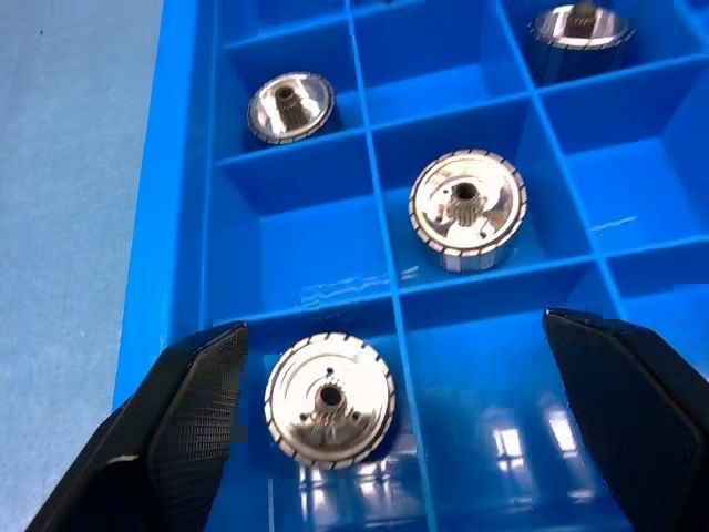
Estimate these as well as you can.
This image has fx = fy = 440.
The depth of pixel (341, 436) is 0.122 meters.
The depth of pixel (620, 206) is 0.160 meters.
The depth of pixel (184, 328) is 0.115 meters.
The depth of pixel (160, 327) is 0.110 meters.
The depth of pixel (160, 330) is 0.109 meters.
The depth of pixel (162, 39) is 0.161 meters.
